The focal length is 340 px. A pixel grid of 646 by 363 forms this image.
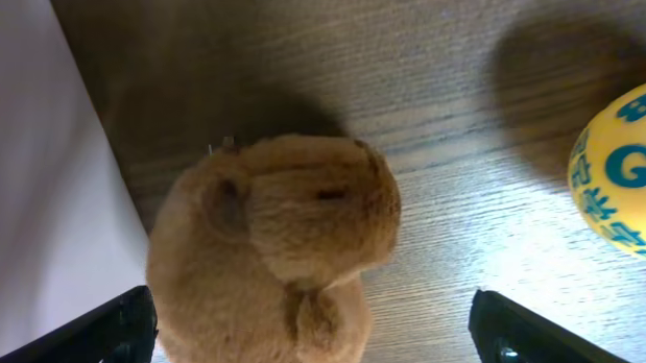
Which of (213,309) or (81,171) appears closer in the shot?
(213,309)

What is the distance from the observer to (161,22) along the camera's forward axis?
140mm

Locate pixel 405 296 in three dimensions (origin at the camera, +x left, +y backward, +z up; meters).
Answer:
(-0.043, -0.179, -0.061)

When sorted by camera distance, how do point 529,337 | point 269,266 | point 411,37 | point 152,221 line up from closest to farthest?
point 529,337
point 269,266
point 411,37
point 152,221

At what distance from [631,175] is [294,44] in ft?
0.409

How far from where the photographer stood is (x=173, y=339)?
10.4 cm

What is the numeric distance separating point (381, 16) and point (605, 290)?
0.173 meters

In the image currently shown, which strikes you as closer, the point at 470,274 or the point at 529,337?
the point at 529,337

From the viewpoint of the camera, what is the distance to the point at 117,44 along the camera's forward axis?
5.66 inches

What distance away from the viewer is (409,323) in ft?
0.608

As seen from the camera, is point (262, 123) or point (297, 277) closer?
point (297, 277)

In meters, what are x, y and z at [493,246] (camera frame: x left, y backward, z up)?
(-0.083, -0.166, -0.032)

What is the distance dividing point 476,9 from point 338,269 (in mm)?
112

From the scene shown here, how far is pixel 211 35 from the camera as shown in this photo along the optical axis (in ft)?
0.461

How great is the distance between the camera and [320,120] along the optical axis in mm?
150

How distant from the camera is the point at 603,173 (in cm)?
11.2

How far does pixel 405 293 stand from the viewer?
0.179 meters

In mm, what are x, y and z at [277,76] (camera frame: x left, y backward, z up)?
(20, -145, 45)

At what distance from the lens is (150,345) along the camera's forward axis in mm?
92

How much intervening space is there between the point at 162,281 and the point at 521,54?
6.19 inches

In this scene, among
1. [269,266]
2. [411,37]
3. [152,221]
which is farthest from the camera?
[152,221]

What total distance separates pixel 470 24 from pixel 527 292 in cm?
13.4

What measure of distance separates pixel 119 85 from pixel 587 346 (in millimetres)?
181
